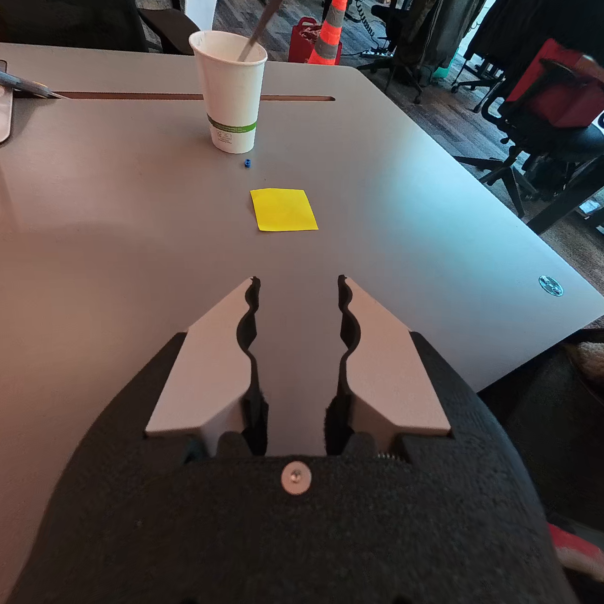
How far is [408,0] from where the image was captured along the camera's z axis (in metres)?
2.403

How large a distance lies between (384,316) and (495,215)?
0.461 meters

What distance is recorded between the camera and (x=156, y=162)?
338 mm

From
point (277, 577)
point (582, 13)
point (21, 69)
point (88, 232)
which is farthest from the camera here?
point (582, 13)

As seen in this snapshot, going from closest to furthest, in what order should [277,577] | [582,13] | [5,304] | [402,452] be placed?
[277,577] → [402,452] → [5,304] → [582,13]

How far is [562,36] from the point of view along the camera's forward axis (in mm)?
217

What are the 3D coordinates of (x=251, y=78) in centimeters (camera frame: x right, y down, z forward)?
(-6.0, -26.5, 30.0)

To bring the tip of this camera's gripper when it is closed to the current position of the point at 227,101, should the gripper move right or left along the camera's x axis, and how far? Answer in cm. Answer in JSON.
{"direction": "left", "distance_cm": 9.2}

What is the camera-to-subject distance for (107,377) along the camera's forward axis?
0.664 ft

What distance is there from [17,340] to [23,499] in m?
0.115

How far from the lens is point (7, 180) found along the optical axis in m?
0.279

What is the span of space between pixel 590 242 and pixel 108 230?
8.695 feet

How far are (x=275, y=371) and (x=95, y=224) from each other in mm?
249

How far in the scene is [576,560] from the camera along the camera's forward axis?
0.188m

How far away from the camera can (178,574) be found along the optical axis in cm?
3.9

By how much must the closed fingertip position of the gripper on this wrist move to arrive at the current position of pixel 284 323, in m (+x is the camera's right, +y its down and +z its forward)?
(-0.018, 0.036, 0.102)

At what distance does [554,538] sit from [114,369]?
369 mm

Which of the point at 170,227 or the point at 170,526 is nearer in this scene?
the point at 170,526

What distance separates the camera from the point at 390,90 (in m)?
2.452

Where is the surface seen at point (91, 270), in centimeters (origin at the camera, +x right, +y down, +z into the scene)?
(-20.4, -3.0, 24.5)

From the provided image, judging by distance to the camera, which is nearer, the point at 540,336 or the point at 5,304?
the point at 5,304

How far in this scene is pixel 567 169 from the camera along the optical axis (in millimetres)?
1704

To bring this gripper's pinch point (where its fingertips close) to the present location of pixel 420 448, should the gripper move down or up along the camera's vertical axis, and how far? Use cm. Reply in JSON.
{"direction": "down", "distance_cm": 4.8}

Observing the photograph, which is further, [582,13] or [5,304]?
[582,13]

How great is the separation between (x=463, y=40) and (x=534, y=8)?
182.4 cm

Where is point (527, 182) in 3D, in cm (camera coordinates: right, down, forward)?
(151.3, -79.9, 170.1)

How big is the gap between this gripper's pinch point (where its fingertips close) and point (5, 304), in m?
0.260
